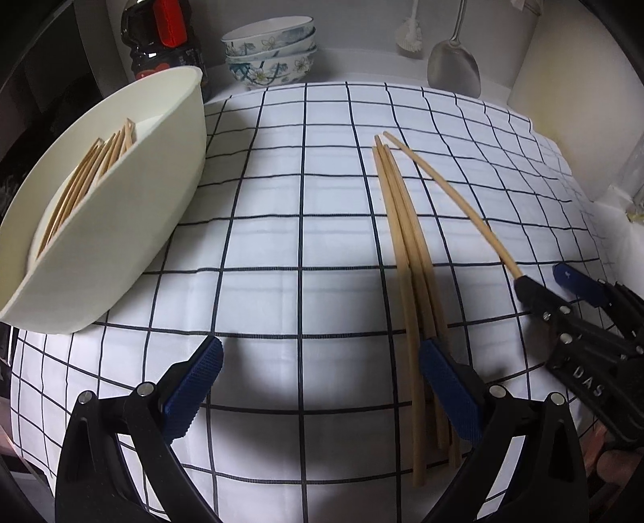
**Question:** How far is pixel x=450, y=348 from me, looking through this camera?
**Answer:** 11.8 centimeters.

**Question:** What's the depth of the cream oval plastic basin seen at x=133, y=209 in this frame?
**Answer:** 9.6 centimeters.

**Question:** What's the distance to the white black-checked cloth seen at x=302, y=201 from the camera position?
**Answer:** 16.3 centimeters.

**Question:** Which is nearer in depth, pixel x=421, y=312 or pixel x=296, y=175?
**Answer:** Pixel x=421, y=312.

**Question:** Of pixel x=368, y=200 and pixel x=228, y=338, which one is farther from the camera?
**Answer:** Pixel x=368, y=200.

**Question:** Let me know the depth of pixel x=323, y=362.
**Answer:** 11.7 centimeters.

